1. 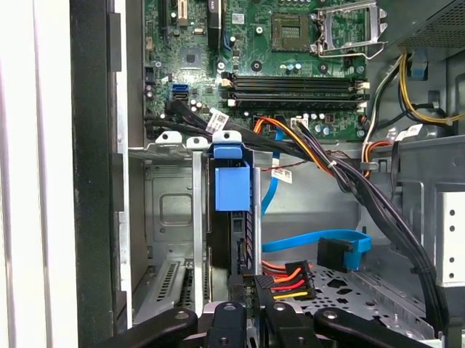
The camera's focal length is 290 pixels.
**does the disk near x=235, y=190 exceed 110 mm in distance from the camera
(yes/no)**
Yes

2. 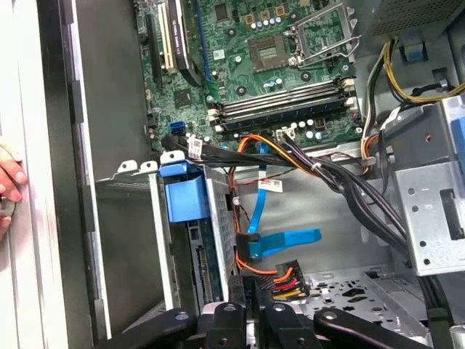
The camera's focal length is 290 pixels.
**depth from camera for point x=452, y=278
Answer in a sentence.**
That's 182 mm.

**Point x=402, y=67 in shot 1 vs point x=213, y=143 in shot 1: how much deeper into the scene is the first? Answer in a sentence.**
Point x=402, y=67 in shot 1 is 139 mm farther back.

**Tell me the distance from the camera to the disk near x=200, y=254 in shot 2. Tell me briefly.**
195 mm or so.

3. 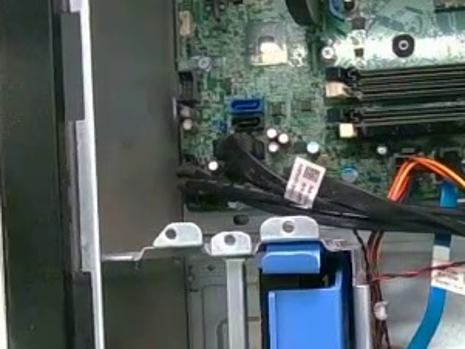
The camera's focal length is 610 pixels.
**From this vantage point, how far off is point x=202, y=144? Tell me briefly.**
Estimated at 336 mm.

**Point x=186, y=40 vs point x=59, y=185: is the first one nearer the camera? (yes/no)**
No

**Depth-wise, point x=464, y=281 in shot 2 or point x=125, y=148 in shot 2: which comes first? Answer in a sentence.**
Point x=464, y=281 in shot 2 is closer.

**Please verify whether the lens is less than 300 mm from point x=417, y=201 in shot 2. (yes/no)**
Yes

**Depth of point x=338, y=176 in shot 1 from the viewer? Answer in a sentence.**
Point x=338, y=176 in shot 1 sits about 263 mm away.

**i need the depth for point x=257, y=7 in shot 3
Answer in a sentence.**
I'd say 339 mm.

